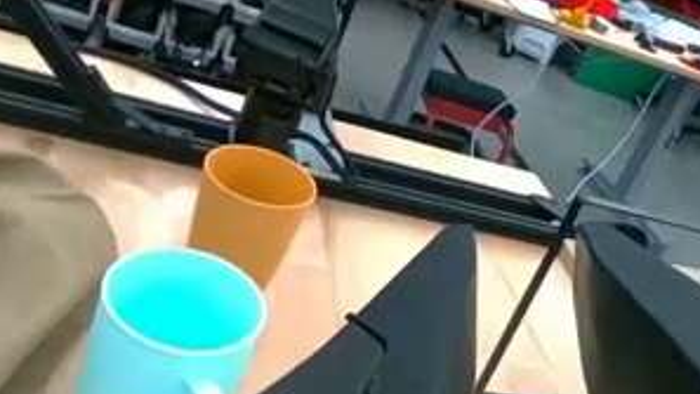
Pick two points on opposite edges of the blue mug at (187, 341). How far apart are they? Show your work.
Actual size ≈ 7.9 cm
Edge pixels: (94, 321), (251, 355)
Size in pixels = √((251 - 94)² + (355 - 321)²) = 161 px
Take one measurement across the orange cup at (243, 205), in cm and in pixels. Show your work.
Actual size ≈ 7.2 cm
Edge pixels: (200, 183), (296, 233)
Size in pixels = √((296 - 200)² + (233 - 183)²) = 108 px
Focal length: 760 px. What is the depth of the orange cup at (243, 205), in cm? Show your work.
Distance from the camera = focal length · actual size / size in pixels = 760 · 7.2 / 108 = 50.7 cm
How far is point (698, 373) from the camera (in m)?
0.063
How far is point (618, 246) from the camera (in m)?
0.096
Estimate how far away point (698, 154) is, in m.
4.389
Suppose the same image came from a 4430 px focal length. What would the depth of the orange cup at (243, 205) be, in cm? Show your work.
Distance from the camera = focal length · actual size / size in pixels = 4430 · 7.2 / 108 = 295.3 cm
